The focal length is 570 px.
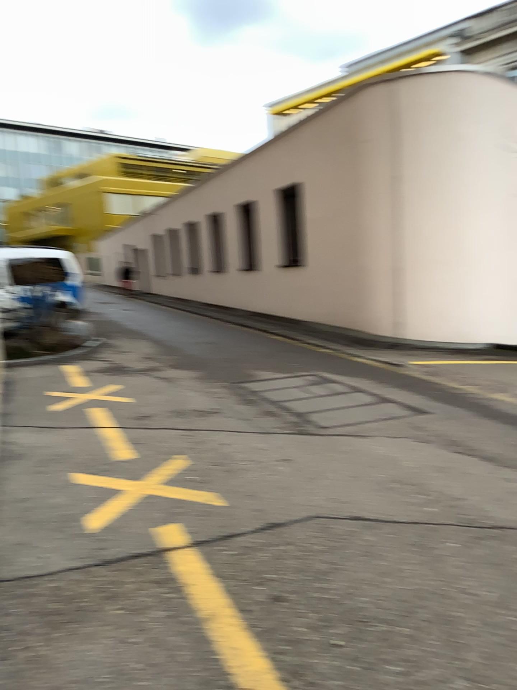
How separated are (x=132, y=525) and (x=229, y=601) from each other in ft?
3.10

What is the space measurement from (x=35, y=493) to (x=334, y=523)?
6.38 ft

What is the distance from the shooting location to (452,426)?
16.2 ft

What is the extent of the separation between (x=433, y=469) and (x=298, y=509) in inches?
45.3

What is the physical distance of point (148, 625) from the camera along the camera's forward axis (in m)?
2.35

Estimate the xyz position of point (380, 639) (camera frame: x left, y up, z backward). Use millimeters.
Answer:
(-481, -1184, -2242)

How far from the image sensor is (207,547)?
9.86 ft

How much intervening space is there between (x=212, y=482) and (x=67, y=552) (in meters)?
1.15

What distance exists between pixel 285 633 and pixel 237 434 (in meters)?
2.66

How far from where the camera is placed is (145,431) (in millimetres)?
4996

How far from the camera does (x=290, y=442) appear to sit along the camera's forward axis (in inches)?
184

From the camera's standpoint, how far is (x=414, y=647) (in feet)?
7.19

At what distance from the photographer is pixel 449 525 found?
3174mm

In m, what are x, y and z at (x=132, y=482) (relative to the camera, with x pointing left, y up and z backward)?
(0.85, -0.99, -3.88)

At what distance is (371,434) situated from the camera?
15.8 feet

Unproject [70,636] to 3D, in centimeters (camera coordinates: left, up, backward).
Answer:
(75, -120, -228)

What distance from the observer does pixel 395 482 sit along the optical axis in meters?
3.79
